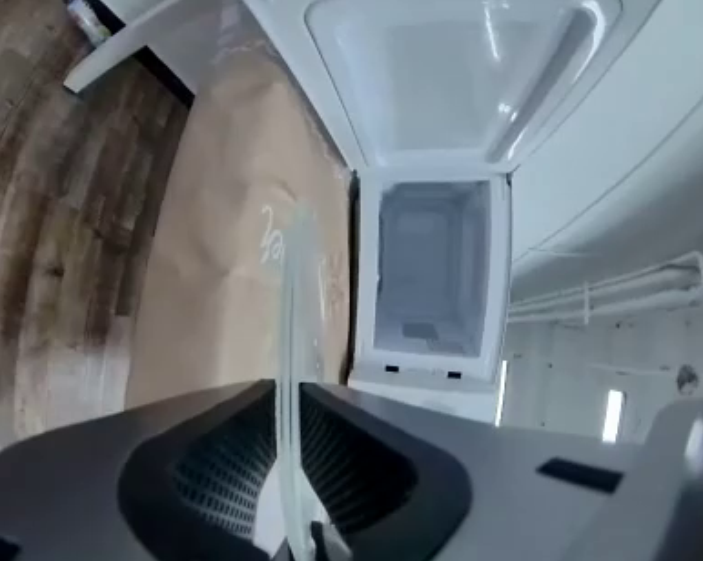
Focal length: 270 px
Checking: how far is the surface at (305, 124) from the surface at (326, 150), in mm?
~77 mm

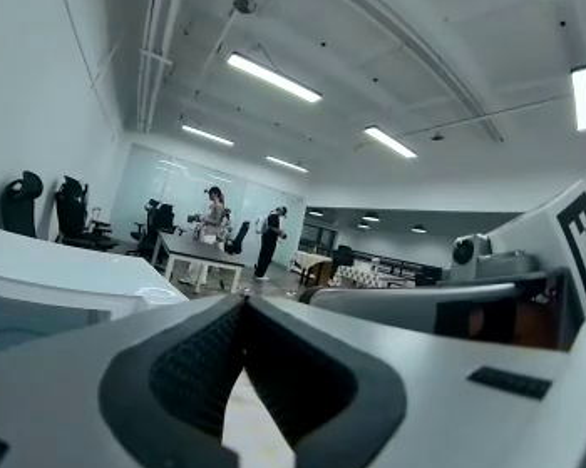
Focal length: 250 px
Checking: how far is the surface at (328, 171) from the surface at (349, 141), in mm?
~813 mm

